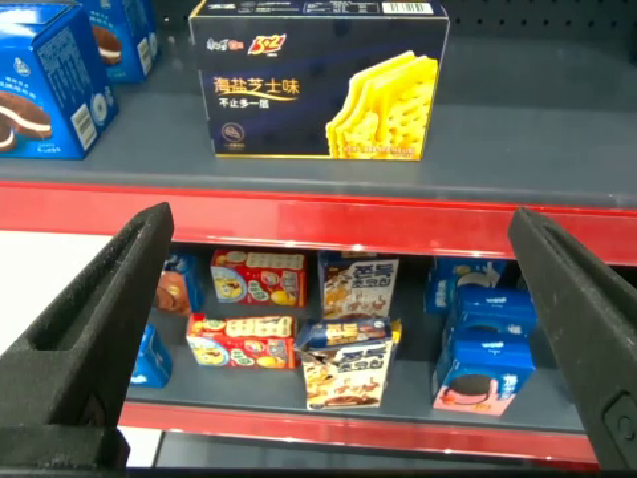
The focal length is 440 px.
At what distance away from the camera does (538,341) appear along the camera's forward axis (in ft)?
2.228

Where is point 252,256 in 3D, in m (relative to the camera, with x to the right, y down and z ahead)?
(-0.096, 0.027, 0.642)

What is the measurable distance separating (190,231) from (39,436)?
0.818 ft

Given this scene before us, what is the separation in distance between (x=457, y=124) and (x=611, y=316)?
30.5 centimetres

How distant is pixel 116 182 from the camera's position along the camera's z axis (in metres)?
0.314

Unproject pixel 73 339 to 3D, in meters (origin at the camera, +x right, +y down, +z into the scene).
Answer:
(-0.048, 0.020, 0.083)

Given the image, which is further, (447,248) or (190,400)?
(190,400)

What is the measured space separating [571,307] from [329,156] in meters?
0.247

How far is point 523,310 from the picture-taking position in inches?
21.31

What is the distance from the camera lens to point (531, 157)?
1.102 feet

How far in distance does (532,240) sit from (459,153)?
236 mm

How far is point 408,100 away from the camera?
0.294m

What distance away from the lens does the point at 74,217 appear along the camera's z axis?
1.023 feet

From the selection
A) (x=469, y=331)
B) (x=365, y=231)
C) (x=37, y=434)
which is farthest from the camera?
(x=469, y=331)

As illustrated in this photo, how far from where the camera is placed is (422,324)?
0.691 meters

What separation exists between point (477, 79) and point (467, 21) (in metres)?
0.081

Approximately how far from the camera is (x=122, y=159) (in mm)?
323

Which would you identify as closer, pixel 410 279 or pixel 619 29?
pixel 619 29

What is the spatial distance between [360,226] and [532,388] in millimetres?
507

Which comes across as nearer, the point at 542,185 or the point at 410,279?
the point at 542,185

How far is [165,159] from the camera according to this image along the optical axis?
325 mm

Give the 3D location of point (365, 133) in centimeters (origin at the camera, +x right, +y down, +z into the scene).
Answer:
(3.4, -7.5, 31.3)

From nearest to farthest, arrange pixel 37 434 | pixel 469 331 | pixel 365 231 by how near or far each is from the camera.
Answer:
pixel 37 434
pixel 365 231
pixel 469 331
